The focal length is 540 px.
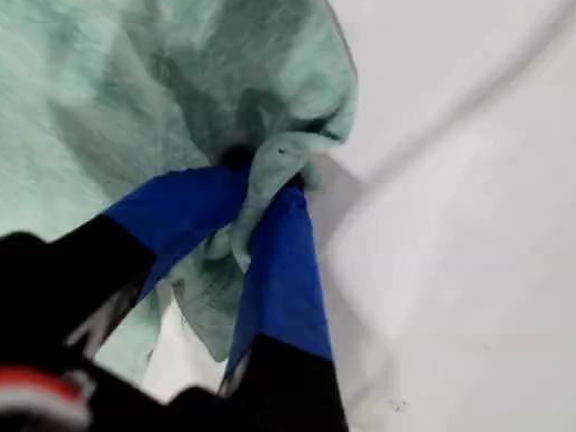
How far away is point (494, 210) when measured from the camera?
17.3cm

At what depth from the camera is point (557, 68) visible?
0.474ft

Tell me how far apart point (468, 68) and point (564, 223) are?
60 mm

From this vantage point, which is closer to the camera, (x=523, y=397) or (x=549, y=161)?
(x=549, y=161)

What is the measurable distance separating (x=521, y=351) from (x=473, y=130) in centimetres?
9.5

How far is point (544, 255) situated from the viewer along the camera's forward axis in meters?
0.180

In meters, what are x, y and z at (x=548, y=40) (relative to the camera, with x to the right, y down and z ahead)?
(0.065, -0.044, 0.141)

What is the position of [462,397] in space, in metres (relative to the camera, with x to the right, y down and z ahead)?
(0.071, 0.074, 0.227)

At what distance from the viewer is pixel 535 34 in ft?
0.461

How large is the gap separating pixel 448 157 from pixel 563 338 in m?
0.086

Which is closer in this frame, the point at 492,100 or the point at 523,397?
the point at 492,100

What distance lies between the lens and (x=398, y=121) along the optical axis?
0.161m

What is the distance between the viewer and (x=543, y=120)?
15.3 centimetres

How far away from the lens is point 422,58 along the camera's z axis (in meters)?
0.149

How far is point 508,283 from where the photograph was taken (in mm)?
189

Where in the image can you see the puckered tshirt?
[47, 52]

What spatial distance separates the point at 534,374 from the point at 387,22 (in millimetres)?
147
